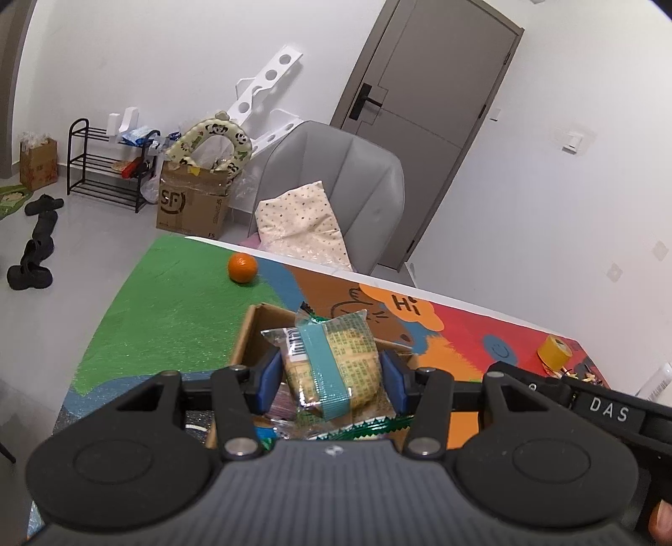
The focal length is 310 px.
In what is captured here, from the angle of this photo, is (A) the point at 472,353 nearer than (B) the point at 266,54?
Yes

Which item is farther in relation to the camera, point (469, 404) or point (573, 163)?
point (573, 163)

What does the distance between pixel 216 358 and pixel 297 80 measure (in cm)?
171.3

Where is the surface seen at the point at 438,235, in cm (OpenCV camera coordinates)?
(69.2, -30.0, 196.2)

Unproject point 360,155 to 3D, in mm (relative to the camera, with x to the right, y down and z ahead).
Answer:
(96, -428, 1007)

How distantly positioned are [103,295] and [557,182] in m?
2.073

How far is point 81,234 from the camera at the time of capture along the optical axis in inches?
52.14

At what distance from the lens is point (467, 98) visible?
160.8cm

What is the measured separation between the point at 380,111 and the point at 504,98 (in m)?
0.811

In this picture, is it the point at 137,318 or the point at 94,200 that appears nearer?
the point at 137,318

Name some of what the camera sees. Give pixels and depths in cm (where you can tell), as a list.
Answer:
- colourful table [176,310]: 34.0 cm
- grey chair [336,185]: 103.6 cm
- clear-wrapped biscuit packet [336,361]
- open cardboard box [248,332]: 23.6 cm
- orange [242,268]: 41.6 cm
- yellow tape roll [554,351]: 56.1 cm

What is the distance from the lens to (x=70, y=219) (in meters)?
1.367

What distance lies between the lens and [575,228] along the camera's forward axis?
0.950m

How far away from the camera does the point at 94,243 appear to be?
132.1 centimetres

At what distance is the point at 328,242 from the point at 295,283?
548 mm

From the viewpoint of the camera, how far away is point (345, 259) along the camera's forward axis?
1.033 meters

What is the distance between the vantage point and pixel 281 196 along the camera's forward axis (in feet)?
3.105

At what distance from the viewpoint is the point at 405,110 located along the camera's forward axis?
5.442 feet
